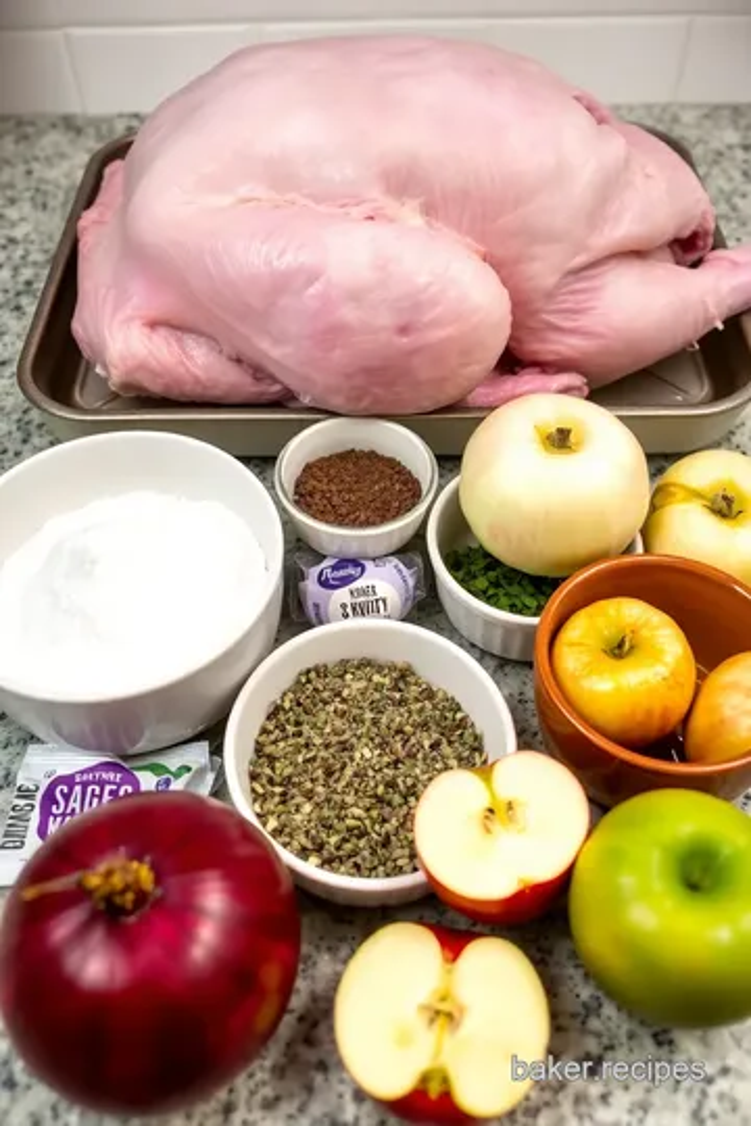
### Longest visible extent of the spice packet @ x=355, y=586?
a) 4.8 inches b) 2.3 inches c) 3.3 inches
b

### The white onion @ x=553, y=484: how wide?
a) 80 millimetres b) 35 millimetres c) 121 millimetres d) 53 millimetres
a

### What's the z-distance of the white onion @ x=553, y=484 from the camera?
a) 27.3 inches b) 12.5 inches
a

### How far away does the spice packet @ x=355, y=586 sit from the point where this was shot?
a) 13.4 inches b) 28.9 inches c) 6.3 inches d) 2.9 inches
b

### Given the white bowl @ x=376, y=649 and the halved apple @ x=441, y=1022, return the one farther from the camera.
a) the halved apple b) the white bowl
b

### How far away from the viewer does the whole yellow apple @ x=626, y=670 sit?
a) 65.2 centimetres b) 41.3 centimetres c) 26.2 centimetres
a

